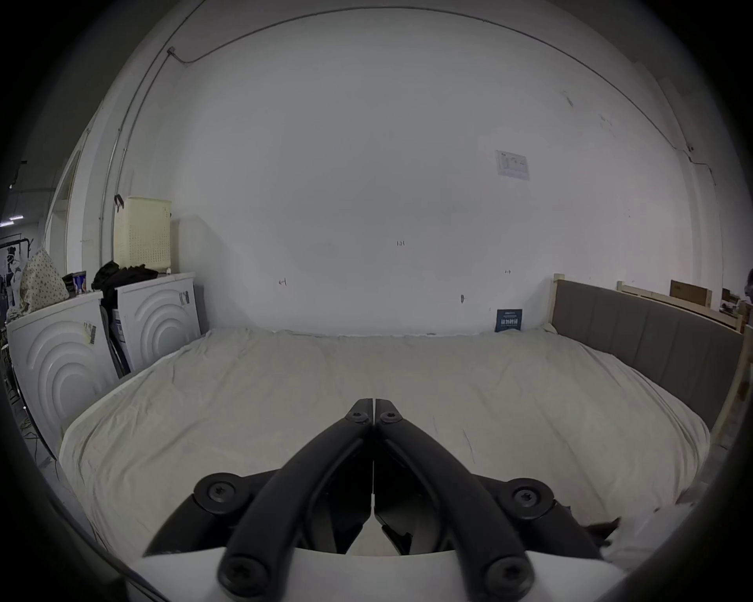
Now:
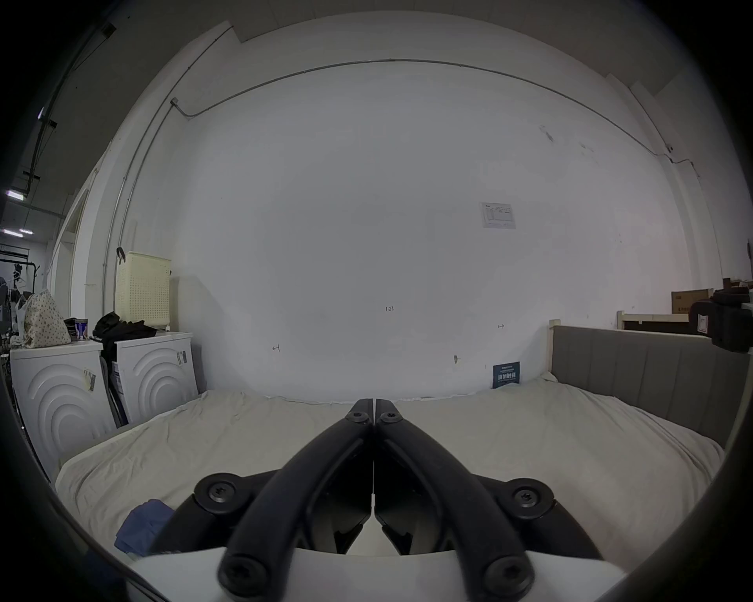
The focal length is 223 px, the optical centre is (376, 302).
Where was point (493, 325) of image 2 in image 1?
[500, 270]
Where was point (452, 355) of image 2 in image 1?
[458, 295]
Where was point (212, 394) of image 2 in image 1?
[216, 332]
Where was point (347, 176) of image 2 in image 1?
[362, 111]
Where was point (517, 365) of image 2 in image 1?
[519, 312]
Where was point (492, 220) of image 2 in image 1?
[507, 168]
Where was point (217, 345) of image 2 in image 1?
[221, 283]
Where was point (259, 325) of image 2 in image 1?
[265, 259]
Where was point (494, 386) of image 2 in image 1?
[497, 329]
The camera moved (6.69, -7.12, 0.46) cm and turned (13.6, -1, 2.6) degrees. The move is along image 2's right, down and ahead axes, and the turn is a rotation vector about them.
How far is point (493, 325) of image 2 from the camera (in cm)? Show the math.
Match in image 1: (500, 270)
Lens distortion: too large to triangulate
Depth by eye: about 110.3 cm
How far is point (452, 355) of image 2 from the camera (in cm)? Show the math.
Match in image 1: (458, 295)
Lens distortion: small
Corrected for the turn = (458, 295) rotated by (-13.6, 1, -2.6) degrees = (465, 345)
Disparity in x = 465 - 452 = 13 px
Pixels from centre = 465 - 376 = 89 px
Depth = (focal length * move right - pixels from centre * move ahead) / disparity = (223 * 6.69 - 89 * 0.46) / 13 = (1491.87 - 40.94) / 13 = 1450.93 / 13 = 111.6 cm
